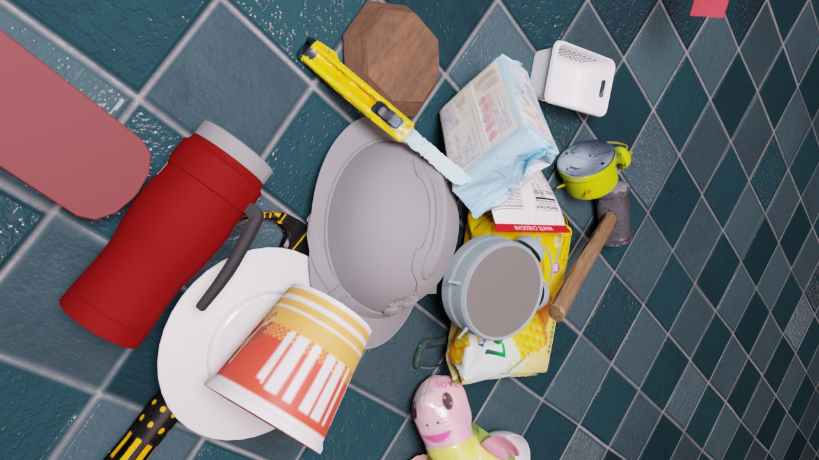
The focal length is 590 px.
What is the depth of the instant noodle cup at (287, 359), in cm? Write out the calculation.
Opposite edges: (336, 301), (262, 420)
Actual size across the view ≈ 13.6 cm
Size in the image = √((336 − 262)² + (420 − 301)²) = 140 px
Depth = focal length × actual size / size in the image = 590 × 13.6 / 140 = 57.3 cm
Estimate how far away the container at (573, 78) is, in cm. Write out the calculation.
Opposite edges: (532, 65), (612, 88)
Actual size across the view ≈ 11.5 cm
Size in the image = √((612 − 532)² + (88 − 65)²) = 83 px
Depth = focal length × actual size / size in the image = 590 × 11.5 / 83 = 81.7 cm
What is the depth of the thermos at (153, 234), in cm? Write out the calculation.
Opposite edges: (242, 142), (90, 332)
Actual size across the view ≈ 21.8 cm
Size in the image = √((242 − 90)² + (332 − 142)²) = 243 px
Depth = focal length × actual size / size in the image = 590 × 21.8 / 243 = 52.9 cm
